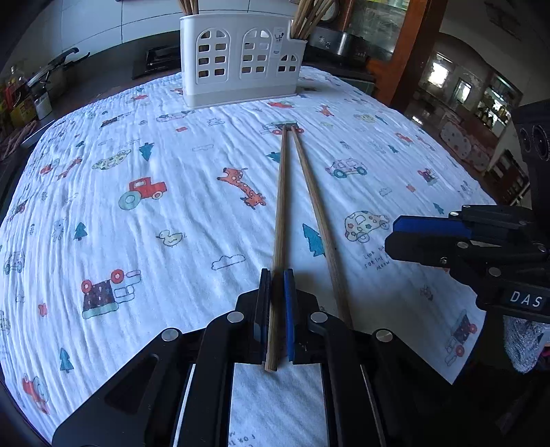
What depth would a depth sensor at the camera report for pixel (353, 297)? Tell me briefly.
Relative to the camera, pixel (353, 297) sits at a depth of 5.0 inches.

Which is closest to the camera between pixel (337, 175) and pixel (421, 166)? Tell me briefly.
Between pixel (337, 175) and pixel (421, 166), the lens is nearest to pixel (337, 175).

Checking: how far is pixel (125, 284) from my camera right now? Tell me briefly.
The estimated depth of pixel (125, 284) from the camera is 4.2 inches.

So how far away from us is pixel (249, 148) in this picture? Tell me briefly.
Relative to the camera, pixel (249, 148) sits at a depth of 8.0 inches.

Ranking pixel (341, 227) and pixel (353, 165) by distance from the camera, which comes out farther? Tell me briefly.
Of the pair pixel (341, 227) and pixel (353, 165), the one farther out is pixel (353, 165).

Could you work out the distance between pixel (125, 284) and pixel (337, 175)? Tell me briefly.
From pixel (125, 284) to pixel (337, 175) it is 7.9 inches.

What is the direct line distance between pixel (353, 165) and pixel (353, 297)? Tell me briefly.
The direct distance between pixel (353, 165) and pixel (353, 297) works out to 5.7 inches.

